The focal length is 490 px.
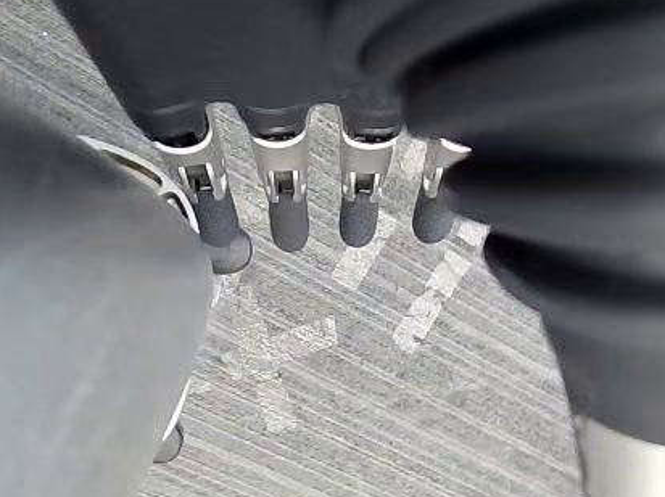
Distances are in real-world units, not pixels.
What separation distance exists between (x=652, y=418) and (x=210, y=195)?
5.71 inches

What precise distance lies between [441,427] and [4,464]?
703 mm

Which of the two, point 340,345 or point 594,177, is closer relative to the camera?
point 594,177

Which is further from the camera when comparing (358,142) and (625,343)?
(358,142)

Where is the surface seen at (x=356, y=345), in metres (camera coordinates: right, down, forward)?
(0.035, 0.136, 0.676)

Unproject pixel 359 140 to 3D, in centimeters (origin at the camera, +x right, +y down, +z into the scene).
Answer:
(0.8, -3.2, 14.7)

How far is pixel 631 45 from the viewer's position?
4.3cm

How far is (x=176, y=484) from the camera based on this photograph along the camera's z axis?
671 mm

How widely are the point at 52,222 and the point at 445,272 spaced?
2.017ft

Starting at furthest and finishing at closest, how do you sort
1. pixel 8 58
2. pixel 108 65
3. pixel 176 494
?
pixel 176 494
pixel 8 58
pixel 108 65

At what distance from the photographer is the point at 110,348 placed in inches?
4.31

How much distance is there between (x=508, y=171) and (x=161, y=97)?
0.213 feet

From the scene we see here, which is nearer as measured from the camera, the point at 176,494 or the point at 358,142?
the point at 358,142

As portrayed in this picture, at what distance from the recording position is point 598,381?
6.7 cm

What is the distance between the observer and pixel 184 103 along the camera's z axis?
3.71 inches

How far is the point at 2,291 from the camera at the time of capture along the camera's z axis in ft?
0.283

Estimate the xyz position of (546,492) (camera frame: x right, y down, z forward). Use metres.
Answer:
(0.343, 0.391, 0.751)

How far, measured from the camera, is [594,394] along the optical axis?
6.9 centimetres

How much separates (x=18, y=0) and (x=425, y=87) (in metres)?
0.679

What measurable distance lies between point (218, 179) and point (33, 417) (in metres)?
0.089

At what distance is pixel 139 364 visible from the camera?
120 millimetres

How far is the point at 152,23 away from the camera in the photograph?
7.4cm

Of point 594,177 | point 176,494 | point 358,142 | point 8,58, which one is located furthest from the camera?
point 176,494
